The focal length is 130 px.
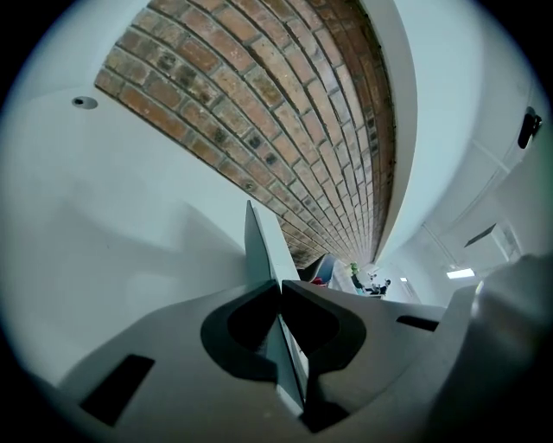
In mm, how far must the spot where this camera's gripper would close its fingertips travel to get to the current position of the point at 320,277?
981

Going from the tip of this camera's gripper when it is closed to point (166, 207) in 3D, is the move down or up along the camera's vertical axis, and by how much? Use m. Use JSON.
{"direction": "up", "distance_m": 0.071}

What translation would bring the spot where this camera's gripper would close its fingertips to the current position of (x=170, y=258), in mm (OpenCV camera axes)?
(-148, -1, 30)

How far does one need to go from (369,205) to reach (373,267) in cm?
426.4

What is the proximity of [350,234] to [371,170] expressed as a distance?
0.69 meters

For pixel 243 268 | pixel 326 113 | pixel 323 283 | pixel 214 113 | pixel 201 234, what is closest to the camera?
pixel 201 234

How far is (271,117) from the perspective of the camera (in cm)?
31.7

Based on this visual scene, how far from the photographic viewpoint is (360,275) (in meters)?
2.66

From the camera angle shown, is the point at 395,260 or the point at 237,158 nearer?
the point at 237,158

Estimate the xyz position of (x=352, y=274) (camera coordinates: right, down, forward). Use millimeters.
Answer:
(1126, 845, 1700)

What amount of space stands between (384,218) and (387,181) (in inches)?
26.95

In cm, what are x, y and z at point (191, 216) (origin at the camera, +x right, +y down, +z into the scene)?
(-15.4, -0.2, 21.0)

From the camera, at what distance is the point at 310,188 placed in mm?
562

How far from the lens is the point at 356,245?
1485mm

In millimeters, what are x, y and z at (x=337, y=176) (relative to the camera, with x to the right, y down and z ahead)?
(278, -190, 560)

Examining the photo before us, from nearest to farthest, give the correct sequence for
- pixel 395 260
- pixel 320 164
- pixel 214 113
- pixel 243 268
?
1. pixel 243 268
2. pixel 214 113
3. pixel 320 164
4. pixel 395 260

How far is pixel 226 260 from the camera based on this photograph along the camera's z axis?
22.1 cm

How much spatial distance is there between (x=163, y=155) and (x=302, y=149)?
407mm

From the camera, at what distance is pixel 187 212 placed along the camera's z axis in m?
0.21

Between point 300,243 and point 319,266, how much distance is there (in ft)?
0.68

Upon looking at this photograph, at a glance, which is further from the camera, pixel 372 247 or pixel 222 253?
pixel 372 247

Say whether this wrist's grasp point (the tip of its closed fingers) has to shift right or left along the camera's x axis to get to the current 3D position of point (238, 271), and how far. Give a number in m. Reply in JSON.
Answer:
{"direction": "left", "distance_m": 0.079}

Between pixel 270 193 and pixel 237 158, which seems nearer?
pixel 237 158

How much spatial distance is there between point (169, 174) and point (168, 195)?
6.1 centimetres

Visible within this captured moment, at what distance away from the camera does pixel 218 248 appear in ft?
0.72

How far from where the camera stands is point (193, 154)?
321 millimetres

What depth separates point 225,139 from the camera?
0.33m
